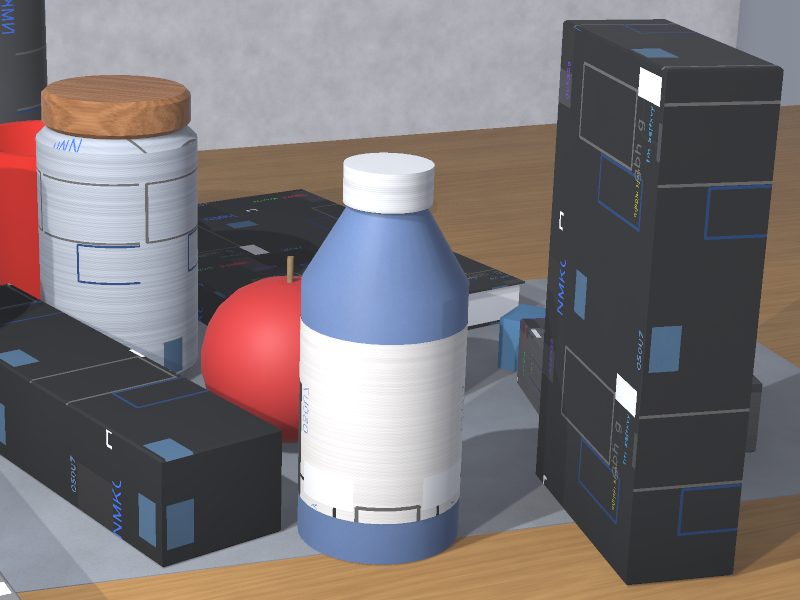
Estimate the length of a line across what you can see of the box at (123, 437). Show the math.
Real size ≈ 6.3 cm
Opposite edges: (84, 512), (162, 366)
Size in pixels = sqrt((162 - 84)^2 + (512 - 366)^2) = 166 px
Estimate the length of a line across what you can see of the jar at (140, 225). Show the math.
Real size ≈ 6.5 cm
Opposite edges: (38, 225), (197, 225)
Size in pixels = 197 - 38 = 159 px
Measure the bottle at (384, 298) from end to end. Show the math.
Real size ≈ 13.8 cm
Opposite edges: (377, 564), (388, 153)
Size in pixels = sqrt((388 - 377)^2 + (564 - 153)^2) = 411 px
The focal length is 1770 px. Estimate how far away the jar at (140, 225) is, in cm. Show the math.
Distance from the camera = focal length * real size / size in pixels = 1770 * 6.5 / 159 = 72.4 cm
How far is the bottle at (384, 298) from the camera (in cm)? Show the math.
Distance from the camera = focal length * real size / size in pixels = 1770 * 13.8 / 411 = 59.4 cm
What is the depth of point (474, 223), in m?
1.007
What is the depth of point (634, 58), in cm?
55.6
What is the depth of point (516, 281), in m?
0.841
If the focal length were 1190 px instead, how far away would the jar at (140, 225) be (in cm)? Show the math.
Distance from the camera = focal length * real size / size in pixels = 1190 * 6.5 / 159 = 48.6 cm
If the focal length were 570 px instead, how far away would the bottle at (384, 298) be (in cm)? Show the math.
Distance from the camera = focal length * real size / size in pixels = 570 * 13.8 / 411 = 19.1 cm
